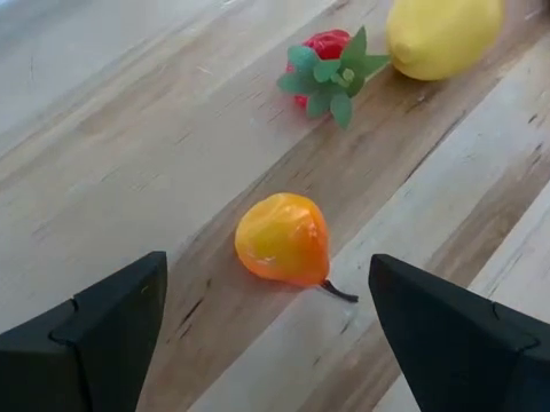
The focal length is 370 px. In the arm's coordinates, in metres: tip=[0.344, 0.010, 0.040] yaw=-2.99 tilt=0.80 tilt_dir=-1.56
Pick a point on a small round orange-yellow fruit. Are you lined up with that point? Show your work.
Small round orange-yellow fruit: pixel (282, 235)
Where the gripper would land if it went straight down: (252, 291)
Offset right in the image ≈ 0.005 m
Offset up in the image ≈ 0.013 m
Image right, in the arm's axes = (cos(yaw), sin(yaw)) = (cos(-2.99), sin(-2.99)) = (-0.989, -0.151)
Image up, in the arm's axes = (-sin(yaw), cos(yaw)) = (0.151, -0.989)
Move = offset right × image right + offset up × image up = 0.005 × (-0.989, -0.151) + 0.013 × (0.151, -0.989) = (-0.003, -0.014) m
Target = tip + move = (0.344, 0.010) + (-0.003, -0.014) = (0.341, -0.004) m
Distance to move = √((-0.003)² + (-0.014)²) = 0.014 m
Lined up (within 0.02 m)? 0.014 < 0.02, so yes
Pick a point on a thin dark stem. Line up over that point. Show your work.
Thin dark stem: pixel (351, 298)
Where the gripper would land if it went straight down: (252, 291)
Offset right in the image ≈ 0.034 m
Offset up in the image ≈ -0.002 m
Image right, in the arm's axes = (cos(yaw), sin(yaw)) = (cos(-2.99), sin(-2.99)) = (-0.989, -0.151)
Image up, in the arm's axes = (-sin(yaw), cos(yaw)) = (0.151, -0.989)
Move = offset right × image right + offset up × image up = 0.034 × (-0.989, -0.151) + (-0.002) × (0.151, -0.989) = (-0.034, -0.003) m
Target = tip + move = (0.344, 0.010) + (-0.034, -0.003) = (0.310, 0.007) m
Distance to move = √((-0.034)² + (-0.003)²) = 0.034 m
Lined up before moving (within 0.02 m)? 0.034 ≥ 0.02, so no
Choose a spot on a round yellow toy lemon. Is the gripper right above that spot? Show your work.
Round yellow toy lemon: pixel (442, 32)
Where the gripper would land if it went straight down: (252, 291)
Offset right in the image ≈ 0.074 m
Offset up in the image ≈ 0.099 m
Image right, in the arm's axes = (cos(yaw), sin(yaw)) = (cos(-2.99), sin(-2.99)) = (-0.989, -0.151)
Image up, in the arm's axes = (-sin(yaw), cos(yaw)) = (0.151, -0.989)
Move = offset right × image right + offset up × image up = 0.074 × (-0.989, -0.151) + 0.099 × (0.151, -0.989) = (-0.058, -0.109) m
Target = tip + move = (0.344, 0.010) + (-0.058, -0.109) = (0.286, -0.099) m
Distance to move = √((-0.058)² + (-0.109)²) = 0.123 m
Lined up (within 0.02 m)? 0.123 ≥ 0.02, so no
